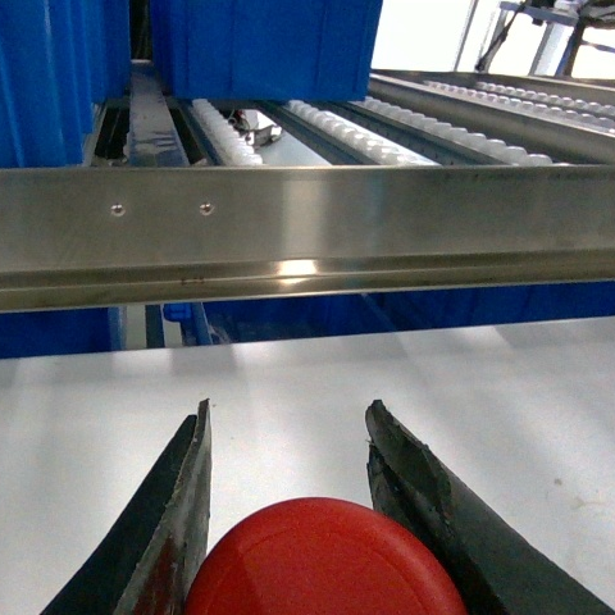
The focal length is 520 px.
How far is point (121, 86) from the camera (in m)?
0.708
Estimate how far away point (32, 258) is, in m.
0.335
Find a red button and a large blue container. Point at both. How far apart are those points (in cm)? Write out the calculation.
Red button: at (308, 556), depth: about 6.5 cm
Large blue container: at (327, 57), depth: about 79.6 cm
Difference in the image plane: about 45.3 cm
Depth difference = 79.6 - 6.5 = 73.1 cm
Distance = sqrt(difference in the image plane^2 + depth difference^2) = sqrt(45.3^2 + 73.1^2) = 86.0 cm
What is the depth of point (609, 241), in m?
0.426
